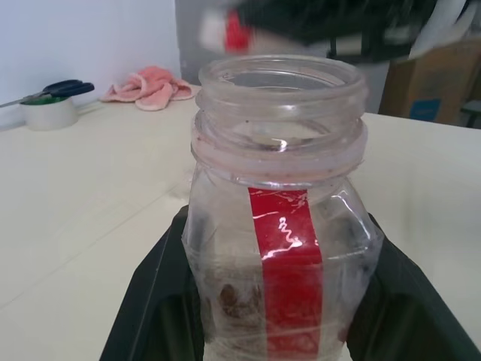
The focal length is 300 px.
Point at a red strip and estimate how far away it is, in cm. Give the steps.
Location: (289, 250)
Edges: (263, 275), (321, 269)
Apparent size = √((321 − 263)² + (275 − 269)²) = 58 px
Real size ≈ 1.1 cm
Distance = focal length × real size ÷ apparent size = 300 × 1.1 ÷ 58 = 5.7 cm
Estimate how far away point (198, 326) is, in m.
0.07
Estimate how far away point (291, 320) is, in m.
0.06
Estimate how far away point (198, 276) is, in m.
0.06
